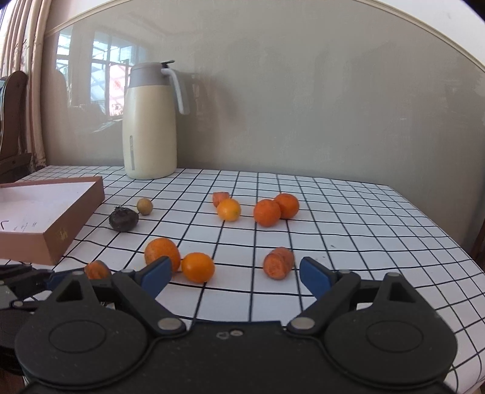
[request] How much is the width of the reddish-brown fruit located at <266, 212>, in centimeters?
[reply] Best guess: 3.9 cm.
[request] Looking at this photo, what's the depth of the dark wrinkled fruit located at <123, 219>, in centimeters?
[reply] 28.9 cm.
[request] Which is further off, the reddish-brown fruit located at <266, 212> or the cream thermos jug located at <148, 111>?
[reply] The cream thermos jug is the farther one.
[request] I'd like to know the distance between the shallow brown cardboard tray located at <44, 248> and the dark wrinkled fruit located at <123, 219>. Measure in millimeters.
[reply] Roughly 123 mm in a straight line.
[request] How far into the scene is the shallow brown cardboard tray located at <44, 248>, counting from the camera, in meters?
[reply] Roughly 0.194 m.
